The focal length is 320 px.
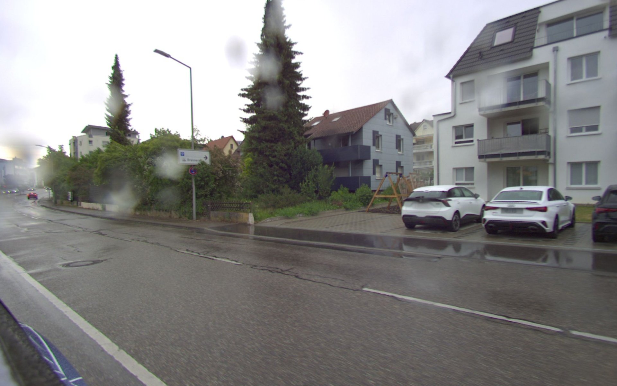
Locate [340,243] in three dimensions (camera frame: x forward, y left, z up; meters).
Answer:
(9.58, -1.09, -1.48)

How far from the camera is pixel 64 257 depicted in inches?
323

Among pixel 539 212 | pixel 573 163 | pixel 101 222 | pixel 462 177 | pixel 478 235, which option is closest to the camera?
pixel 539 212

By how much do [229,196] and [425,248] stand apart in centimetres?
1286

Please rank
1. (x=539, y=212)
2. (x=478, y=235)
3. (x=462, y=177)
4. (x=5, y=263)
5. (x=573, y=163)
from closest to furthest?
(x=5, y=263)
(x=539, y=212)
(x=478, y=235)
(x=573, y=163)
(x=462, y=177)

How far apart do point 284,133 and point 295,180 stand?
3641 mm

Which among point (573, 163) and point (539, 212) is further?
point (573, 163)

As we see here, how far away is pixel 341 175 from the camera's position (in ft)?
102

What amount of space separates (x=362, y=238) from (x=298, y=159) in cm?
1316

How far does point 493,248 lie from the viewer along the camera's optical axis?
30.3 ft

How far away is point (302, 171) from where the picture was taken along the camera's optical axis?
22.7m

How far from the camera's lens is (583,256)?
786 cm

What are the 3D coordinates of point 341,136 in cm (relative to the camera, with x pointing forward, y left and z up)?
(3104, -362, 518)

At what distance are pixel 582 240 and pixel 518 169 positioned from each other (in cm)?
1458

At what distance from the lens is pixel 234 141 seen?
5389 cm

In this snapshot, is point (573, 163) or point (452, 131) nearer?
point (573, 163)

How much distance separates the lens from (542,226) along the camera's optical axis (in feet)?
27.7

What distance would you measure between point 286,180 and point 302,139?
3.33 meters

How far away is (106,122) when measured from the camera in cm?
3536

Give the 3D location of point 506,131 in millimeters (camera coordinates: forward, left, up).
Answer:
(20878, -13232, 3833)

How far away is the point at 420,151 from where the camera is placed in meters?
56.9

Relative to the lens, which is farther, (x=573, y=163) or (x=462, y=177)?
(x=462, y=177)

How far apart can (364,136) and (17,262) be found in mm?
25586
